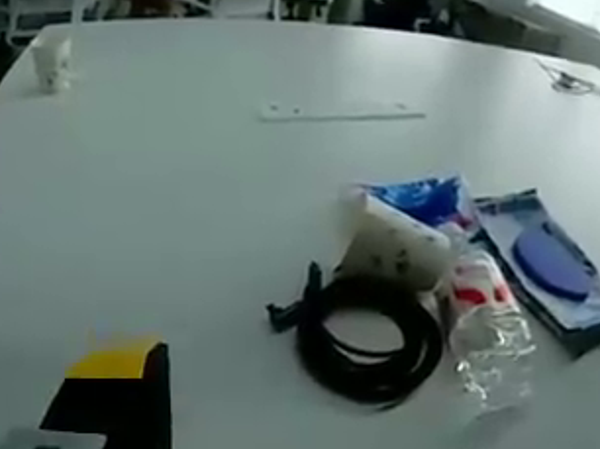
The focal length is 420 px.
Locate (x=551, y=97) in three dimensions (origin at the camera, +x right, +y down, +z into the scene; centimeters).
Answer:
(68.1, -34.1, 94.2)

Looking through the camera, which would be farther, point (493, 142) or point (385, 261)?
point (493, 142)

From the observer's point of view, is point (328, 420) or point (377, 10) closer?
point (328, 420)

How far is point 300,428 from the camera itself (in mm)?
251

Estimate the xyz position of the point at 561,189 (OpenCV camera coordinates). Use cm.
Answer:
(39.4, -4.6, 53.9)

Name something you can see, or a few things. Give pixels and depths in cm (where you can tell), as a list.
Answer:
- flat white strip (340, 110): 63.3 cm
- clear bottle (489, 351)
- white adapter (397, 246): 31.3 cm
- coiled black cable (365, 344)
- blue packet (422, 202): 41.9 cm
- blue disc (553, 269): 37.2 cm

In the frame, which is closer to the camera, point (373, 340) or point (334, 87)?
point (373, 340)

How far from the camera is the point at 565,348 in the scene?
0.310 meters

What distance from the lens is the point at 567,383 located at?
0.280m

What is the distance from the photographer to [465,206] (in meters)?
0.439

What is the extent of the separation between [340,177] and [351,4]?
119.33 inches

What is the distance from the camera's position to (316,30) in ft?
3.398

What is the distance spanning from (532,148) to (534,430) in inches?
21.32

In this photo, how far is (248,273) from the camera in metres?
0.353

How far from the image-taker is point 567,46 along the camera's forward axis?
2.134 m

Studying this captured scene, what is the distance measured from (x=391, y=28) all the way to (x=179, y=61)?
7.532 feet

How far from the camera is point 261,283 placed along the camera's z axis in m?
0.348

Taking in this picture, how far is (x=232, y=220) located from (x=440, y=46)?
1.029 meters
